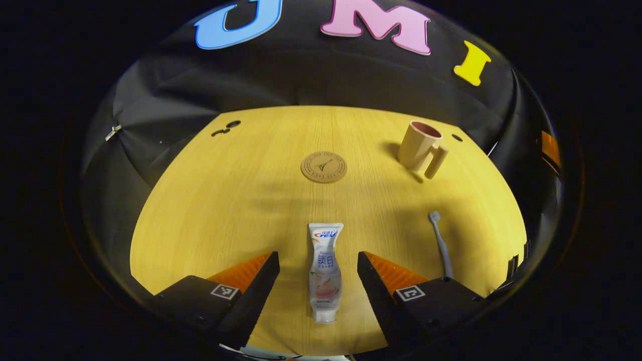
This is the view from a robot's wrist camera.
If a depth image from this camera shows near things brighter, would the paste appear brighter than the cup?
yes
If a fog effect that thickens with distance were added to this image, which of the cup or the paste would stay more clearly visible?
the paste
